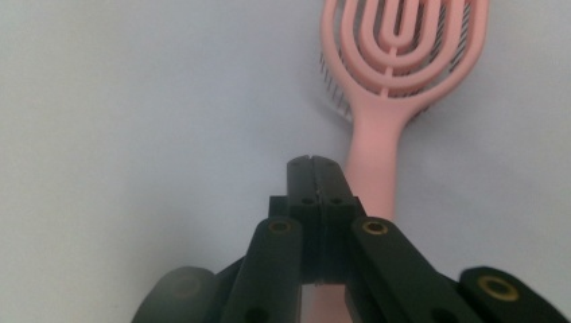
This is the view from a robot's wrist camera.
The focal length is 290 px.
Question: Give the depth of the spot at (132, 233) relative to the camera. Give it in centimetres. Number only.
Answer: 15.2

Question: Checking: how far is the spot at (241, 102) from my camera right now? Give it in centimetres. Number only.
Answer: 16.7

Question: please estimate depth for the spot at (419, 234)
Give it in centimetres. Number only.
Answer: 13.7

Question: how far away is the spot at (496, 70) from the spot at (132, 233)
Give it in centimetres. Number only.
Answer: 21.2

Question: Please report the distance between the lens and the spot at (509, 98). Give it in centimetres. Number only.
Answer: 15.1

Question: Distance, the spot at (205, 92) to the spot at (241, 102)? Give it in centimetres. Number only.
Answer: 2.4

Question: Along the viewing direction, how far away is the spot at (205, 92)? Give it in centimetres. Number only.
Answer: 17.2

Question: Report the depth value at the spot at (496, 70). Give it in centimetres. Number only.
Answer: 15.7

